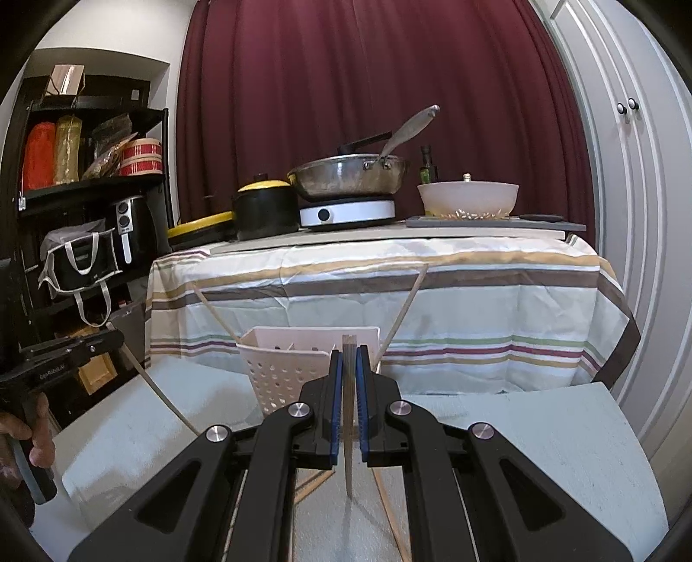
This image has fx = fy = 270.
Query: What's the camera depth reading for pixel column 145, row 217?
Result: 85.7cm
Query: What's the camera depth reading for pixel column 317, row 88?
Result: 84.1cm
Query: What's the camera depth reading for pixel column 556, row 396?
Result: 31.2cm
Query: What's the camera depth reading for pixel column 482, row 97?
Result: 68.5cm
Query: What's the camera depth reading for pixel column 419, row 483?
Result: 4.7cm
